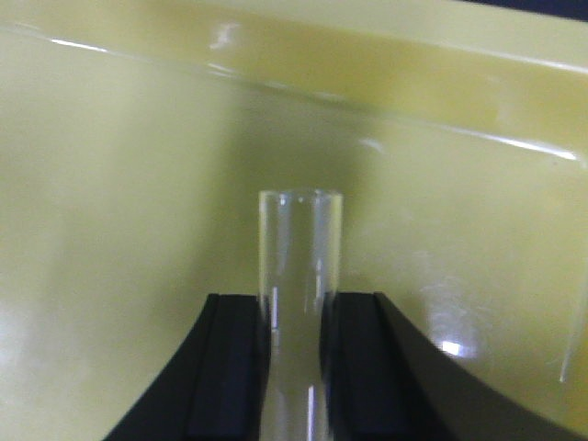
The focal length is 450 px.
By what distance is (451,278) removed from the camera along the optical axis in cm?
14.3

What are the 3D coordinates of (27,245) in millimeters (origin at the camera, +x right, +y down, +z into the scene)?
(-99, 16, 170)

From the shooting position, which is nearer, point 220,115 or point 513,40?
point 513,40

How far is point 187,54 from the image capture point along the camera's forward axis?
0.163m

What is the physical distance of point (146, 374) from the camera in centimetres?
15.4

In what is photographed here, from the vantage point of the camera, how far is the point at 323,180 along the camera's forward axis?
0.154 metres

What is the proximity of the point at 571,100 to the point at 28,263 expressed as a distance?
18.5cm

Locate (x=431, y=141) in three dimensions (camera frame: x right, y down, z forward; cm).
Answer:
(4.5, -2.0, 14.9)

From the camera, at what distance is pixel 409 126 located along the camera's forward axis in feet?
0.495

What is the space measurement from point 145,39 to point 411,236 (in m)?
0.115

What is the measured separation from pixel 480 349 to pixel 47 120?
17.4 centimetres

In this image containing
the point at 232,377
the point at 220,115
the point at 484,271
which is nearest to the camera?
the point at 232,377

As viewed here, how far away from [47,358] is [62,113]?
3.57 inches

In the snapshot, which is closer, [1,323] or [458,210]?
[458,210]

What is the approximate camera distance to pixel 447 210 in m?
0.146

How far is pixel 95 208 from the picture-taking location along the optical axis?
6.58 inches

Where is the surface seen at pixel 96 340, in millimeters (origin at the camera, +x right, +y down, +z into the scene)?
(-68, 48, 159)

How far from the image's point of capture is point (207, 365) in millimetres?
84

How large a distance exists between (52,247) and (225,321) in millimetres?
101

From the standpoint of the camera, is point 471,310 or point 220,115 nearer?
point 471,310

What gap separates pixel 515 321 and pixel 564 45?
7.9 centimetres

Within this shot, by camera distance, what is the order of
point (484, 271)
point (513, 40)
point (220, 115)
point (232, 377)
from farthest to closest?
point (220, 115)
point (484, 271)
point (513, 40)
point (232, 377)

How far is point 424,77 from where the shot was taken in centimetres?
13.5
